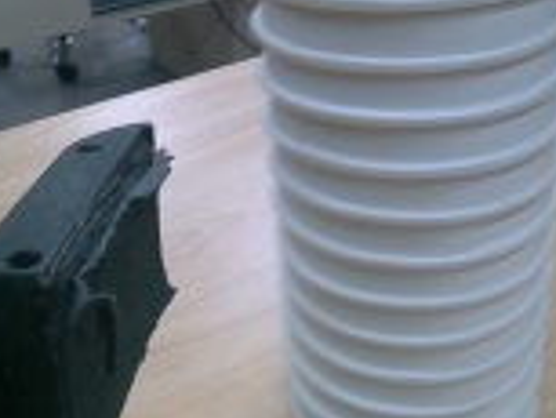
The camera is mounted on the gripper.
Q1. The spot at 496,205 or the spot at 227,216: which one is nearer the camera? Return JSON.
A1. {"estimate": "spot at 496,205"}

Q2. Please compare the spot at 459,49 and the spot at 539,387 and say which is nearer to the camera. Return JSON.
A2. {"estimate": "spot at 459,49"}

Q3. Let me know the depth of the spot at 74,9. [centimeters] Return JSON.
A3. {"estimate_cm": 155.3}

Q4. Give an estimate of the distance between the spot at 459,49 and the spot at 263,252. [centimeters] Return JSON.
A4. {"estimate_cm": 20.3}

